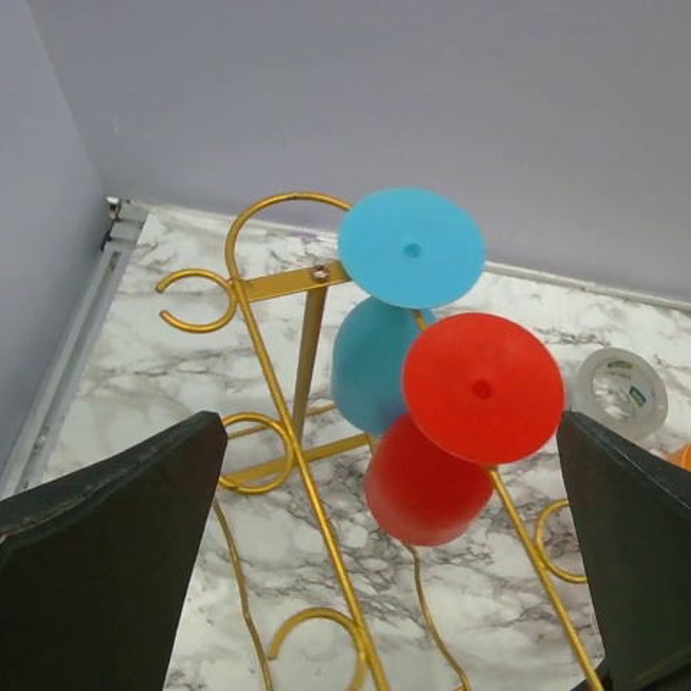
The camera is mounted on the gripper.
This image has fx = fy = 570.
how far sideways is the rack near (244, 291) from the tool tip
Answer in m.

left: 0.073 meters

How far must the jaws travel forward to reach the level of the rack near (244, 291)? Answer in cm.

10.7 centimeters

